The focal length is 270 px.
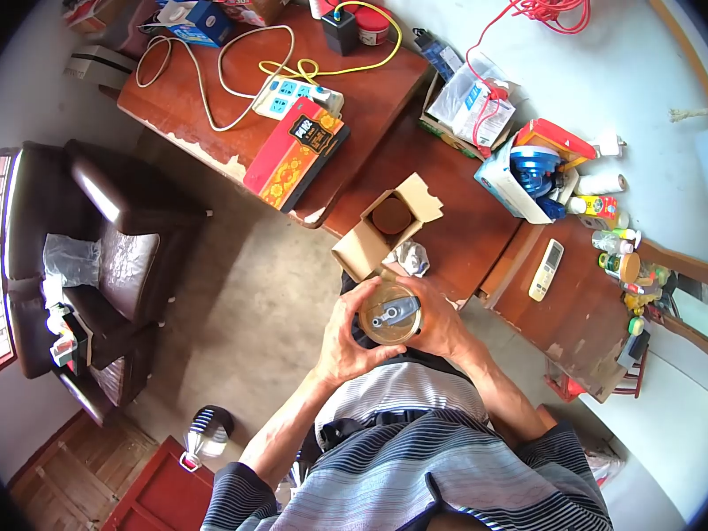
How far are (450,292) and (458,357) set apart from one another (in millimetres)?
372

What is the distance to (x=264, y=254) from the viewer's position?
133.1 centimetres

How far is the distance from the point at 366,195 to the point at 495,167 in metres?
0.37

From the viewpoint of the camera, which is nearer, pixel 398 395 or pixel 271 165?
pixel 398 395

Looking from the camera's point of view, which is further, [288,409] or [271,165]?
[271,165]

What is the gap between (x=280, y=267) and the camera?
1336mm

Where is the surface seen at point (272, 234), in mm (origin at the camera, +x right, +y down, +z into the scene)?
(-410, -154, 1321)

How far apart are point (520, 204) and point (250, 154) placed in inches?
24.79

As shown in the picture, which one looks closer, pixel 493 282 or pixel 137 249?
pixel 493 282

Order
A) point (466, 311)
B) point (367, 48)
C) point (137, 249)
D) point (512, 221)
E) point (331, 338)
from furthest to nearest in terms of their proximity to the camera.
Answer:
point (466, 311), point (137, 249), point (512, 221), point (367, 48), point (331, 338)

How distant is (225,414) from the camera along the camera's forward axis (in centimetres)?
143.3

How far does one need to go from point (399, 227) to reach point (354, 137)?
23.9 centimetres

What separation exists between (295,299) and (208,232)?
595 millimetres

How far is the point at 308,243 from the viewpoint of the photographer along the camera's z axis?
1.30 m

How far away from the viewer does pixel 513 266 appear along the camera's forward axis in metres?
0.58

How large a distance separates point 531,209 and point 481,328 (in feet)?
3.51

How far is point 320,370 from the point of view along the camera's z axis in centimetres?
37.7

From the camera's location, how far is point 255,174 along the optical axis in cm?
51.1

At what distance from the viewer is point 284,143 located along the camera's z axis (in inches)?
19.04

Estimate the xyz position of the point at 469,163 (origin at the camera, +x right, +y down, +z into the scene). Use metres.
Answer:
(0.309, -0.274, 0.647)

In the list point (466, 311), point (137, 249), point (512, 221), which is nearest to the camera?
point (512, 221)

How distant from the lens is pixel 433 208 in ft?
1.47

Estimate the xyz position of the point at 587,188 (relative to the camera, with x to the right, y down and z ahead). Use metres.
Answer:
(0.568, -0.190, 0.461)
